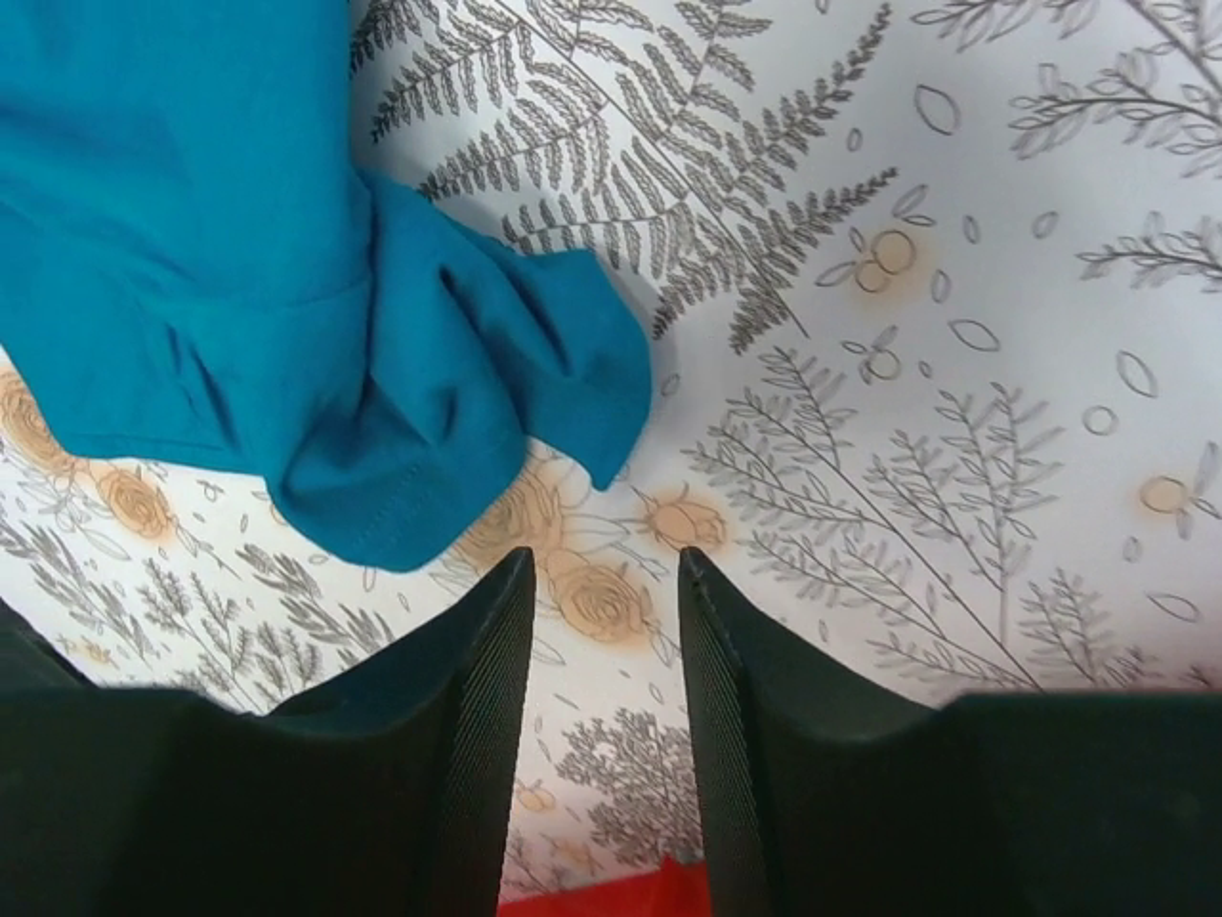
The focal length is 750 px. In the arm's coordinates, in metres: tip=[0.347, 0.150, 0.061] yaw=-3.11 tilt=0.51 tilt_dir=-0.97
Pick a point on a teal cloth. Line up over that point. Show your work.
Teal cloth: pixel (226, 300)
Spot straight below the gripper: (663, 461)
Gap right in the picture ≈ -0.081 m
Gap up in the picture ≈ 0.047 m
Picture right, in the arm's axes = (cos(yaw), sin(yaw)) = (cos(-3.11), sin(-3.11)) = (-1.000, -0.032)
Picture up, in the arm's axes = (-sin(yaw), cos(yaw)) = (0.032, -1.000)
Move = gap right × picture right + gap up × picture up = -0.081 × (-1.000, -0.032) + 0.047 × (0.032, -1.000) = (0.083, -0.044) m
Target = tip + move = (0.347, 0.150) + (0.083, -0.044) = (0.430, 0.106) m
Length of the move = √(0.083² + (-0.044)²) = 0.094 m
Already lined up (within 0.02 m)? 0.094 ≥ 0.02, so no
